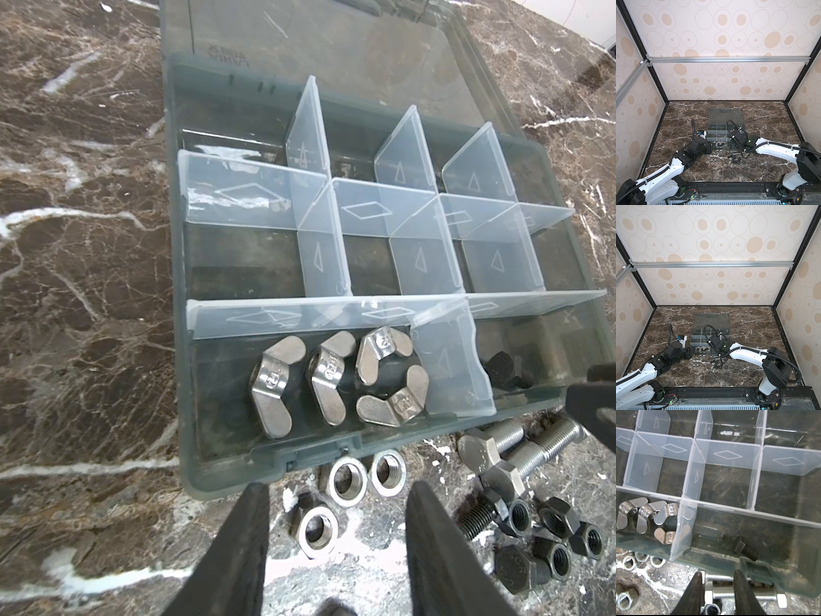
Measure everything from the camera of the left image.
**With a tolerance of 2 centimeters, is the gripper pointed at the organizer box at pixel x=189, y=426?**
no

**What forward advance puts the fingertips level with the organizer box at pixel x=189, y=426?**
1.5 inches

